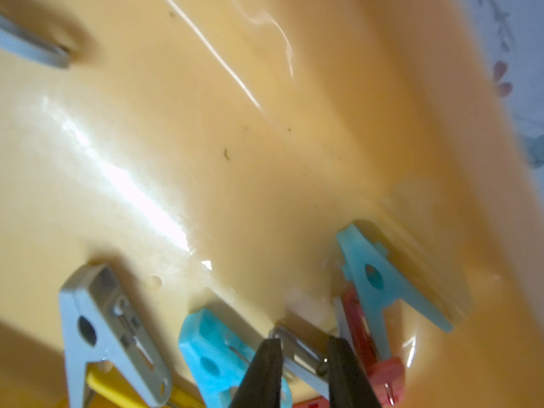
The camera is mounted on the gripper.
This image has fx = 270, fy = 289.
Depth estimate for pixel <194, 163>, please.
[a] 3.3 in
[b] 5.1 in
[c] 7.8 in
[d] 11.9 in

a

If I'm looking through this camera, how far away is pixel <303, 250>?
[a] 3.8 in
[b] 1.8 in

a

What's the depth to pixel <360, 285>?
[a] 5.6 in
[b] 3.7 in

b

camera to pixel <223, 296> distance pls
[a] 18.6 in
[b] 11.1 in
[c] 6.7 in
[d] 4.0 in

d

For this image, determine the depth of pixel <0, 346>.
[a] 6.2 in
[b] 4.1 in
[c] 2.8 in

b

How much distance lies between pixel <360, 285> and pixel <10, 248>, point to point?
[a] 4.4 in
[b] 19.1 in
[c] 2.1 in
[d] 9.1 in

a

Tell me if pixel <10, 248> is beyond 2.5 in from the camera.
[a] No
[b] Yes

b

